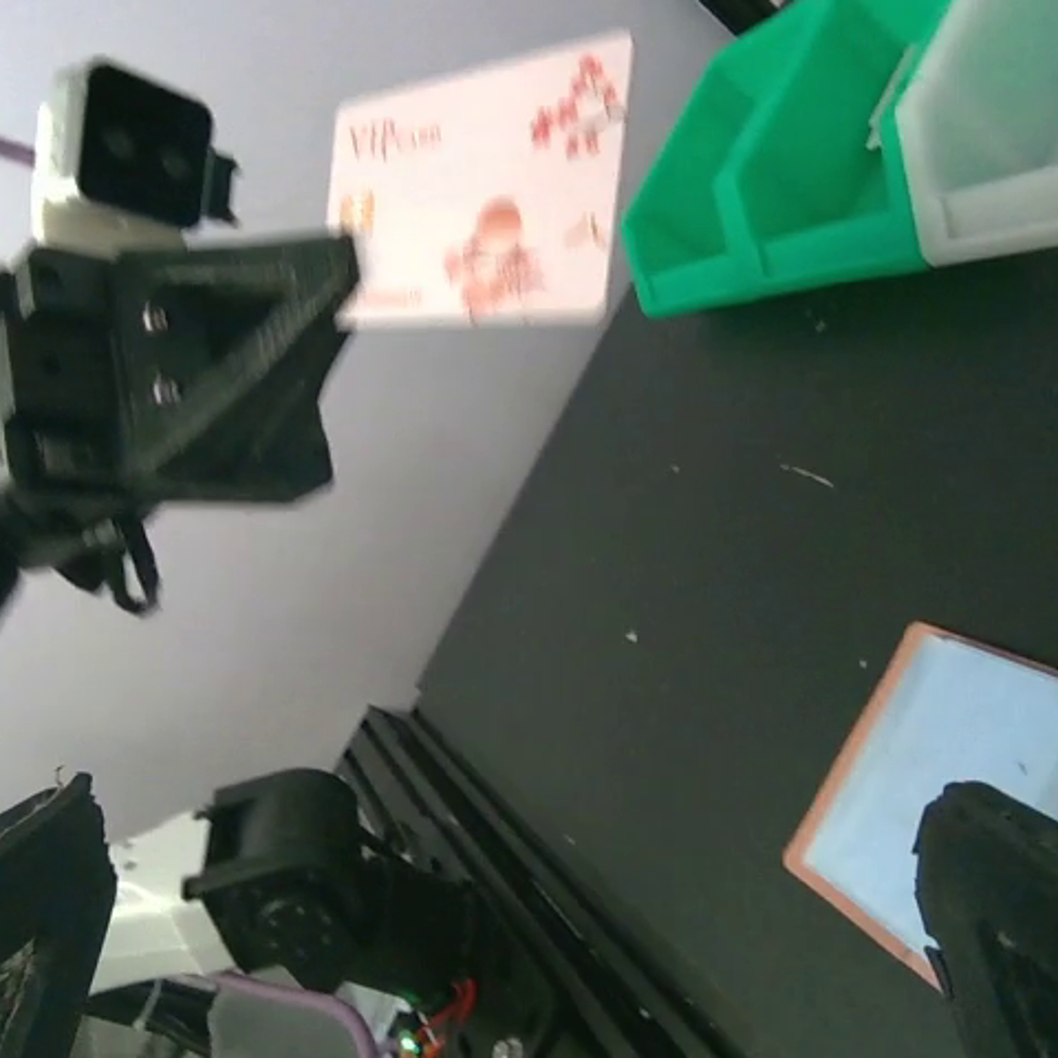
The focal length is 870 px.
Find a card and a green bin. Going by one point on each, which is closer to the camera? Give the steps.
Card: at (477, 181), depth ≈ 18.3 cm
Green bin: at (770, 192), depth ≈ 47.4 cm
Compare the depths: 18.3 < 47.4
Answer: card
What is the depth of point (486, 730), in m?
0.57
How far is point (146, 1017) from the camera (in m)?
0.65
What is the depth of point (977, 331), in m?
0.37
